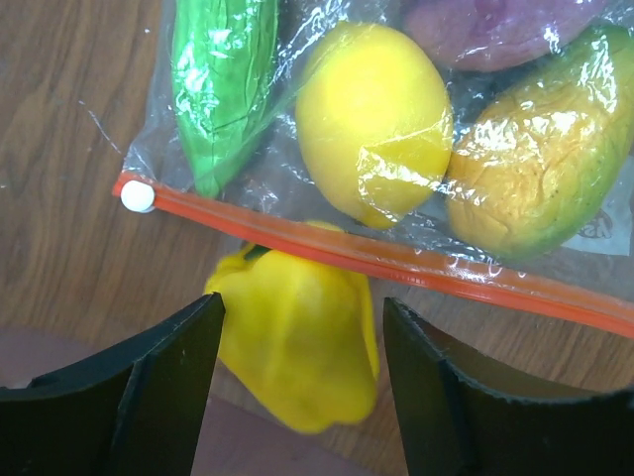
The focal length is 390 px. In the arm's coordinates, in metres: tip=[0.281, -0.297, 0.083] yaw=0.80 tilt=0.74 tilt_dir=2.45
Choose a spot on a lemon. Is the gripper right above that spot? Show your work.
Lemon: at (372, 109)
Where the gripper would land: (302, 305)
Offset right in the image ≈ 0.027 m
Offset up in the image ≈ 0.073 m
Image right, in the arm's axes = (cos(yaw), sin(yaw)) = (cos(0.80), sin(0.80)) = (0.697, 0.717)
Image up, in the arm's axes = (-sin(yaw), cos(yaw)) = (-0.717, 0.697)
Move = offset right × image right + offset up × image up = 0.027 × (0.697, 0.717) + 0.073 × (-0.717, 0.697) = (-0.034, 0.070) m
Target = tip + move = (0.281, -0.297) + (-0.034, 0.070) = (0.247, -0.227) m
Length of the move = √((-0.034)² + 0.070²) = 0.078 m
Lined up (within 0.02 m)? 0.078 ≥ 0.02, so no
